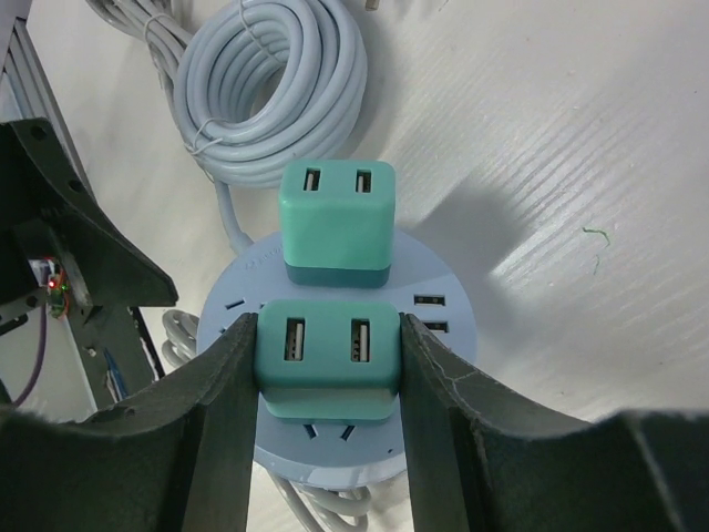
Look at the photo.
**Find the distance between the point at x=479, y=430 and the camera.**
About 6.5 cm.

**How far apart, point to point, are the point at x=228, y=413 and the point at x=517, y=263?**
About 14.4 cm.

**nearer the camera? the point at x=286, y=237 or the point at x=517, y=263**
The point at x=286, y=237.

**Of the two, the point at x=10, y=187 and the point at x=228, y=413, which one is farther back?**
The point at x=10, y=187.

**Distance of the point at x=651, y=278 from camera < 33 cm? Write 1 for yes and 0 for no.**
1

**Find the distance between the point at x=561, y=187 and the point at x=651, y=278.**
About 4.6 cm.

